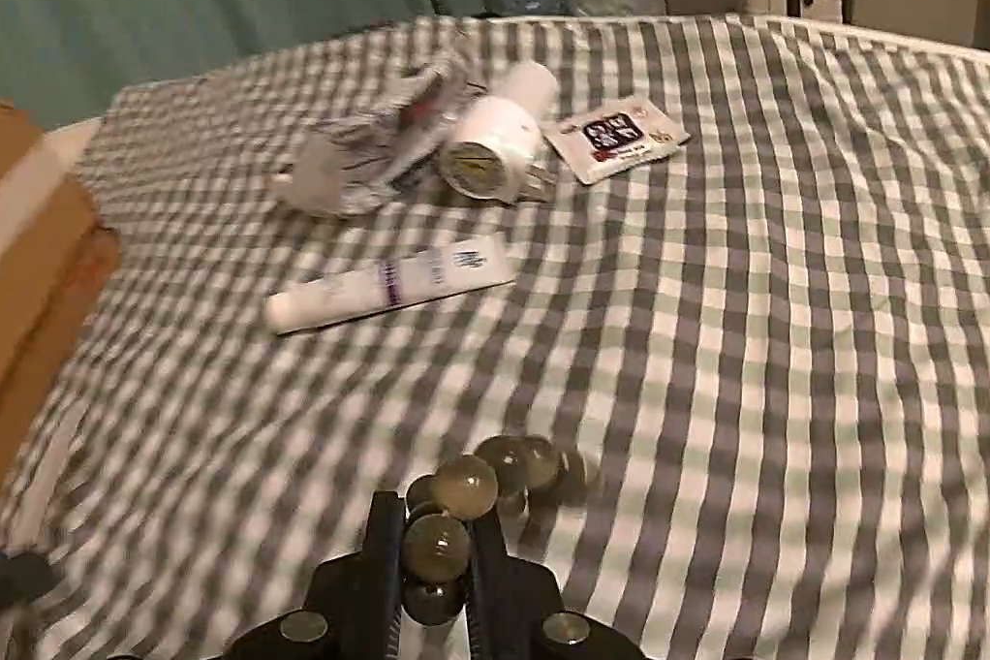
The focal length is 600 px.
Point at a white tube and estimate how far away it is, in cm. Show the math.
Position in the image: (472, 264)
Edges: (265, 315), (506, 256)
Apparent size = √((506 − 265)² + (315 − 256)²) = 248 px
Real size ≈ 11.6 cm
Depth = focal length × real size ÷ apparent size = 600 × 11.6 ÷ 248 = 28.1 cm
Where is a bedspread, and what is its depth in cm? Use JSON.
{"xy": [870, 356], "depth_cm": 18.2}
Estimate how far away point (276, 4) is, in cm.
128.2
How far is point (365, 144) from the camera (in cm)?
28.4
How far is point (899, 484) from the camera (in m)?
0.152
